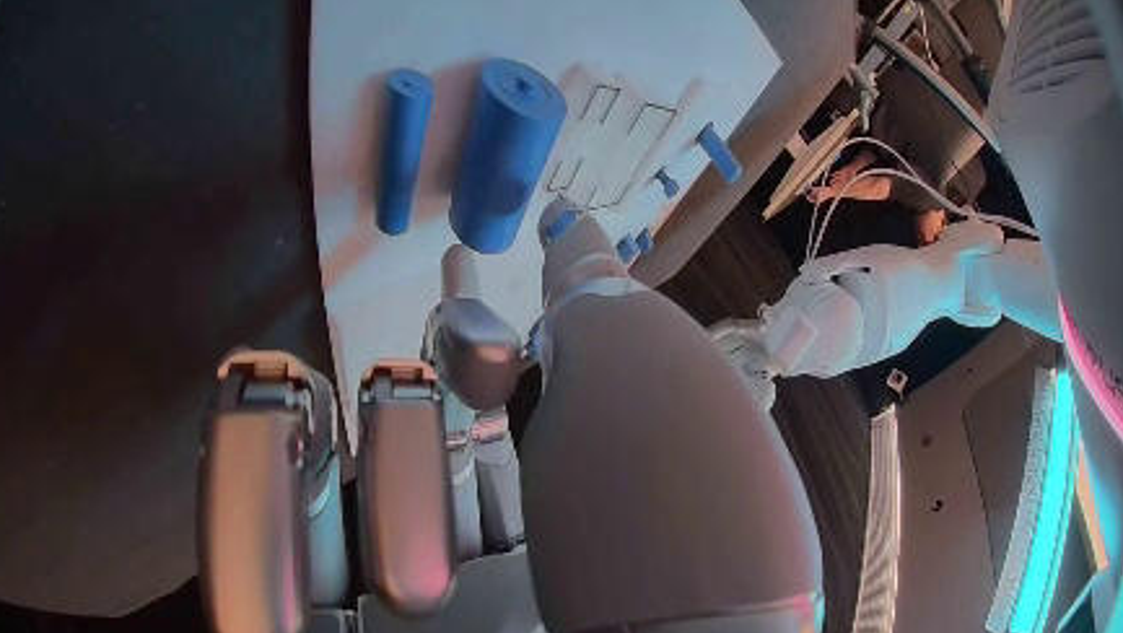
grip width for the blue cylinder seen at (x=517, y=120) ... 3 cm
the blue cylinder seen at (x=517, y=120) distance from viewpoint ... 10 cm
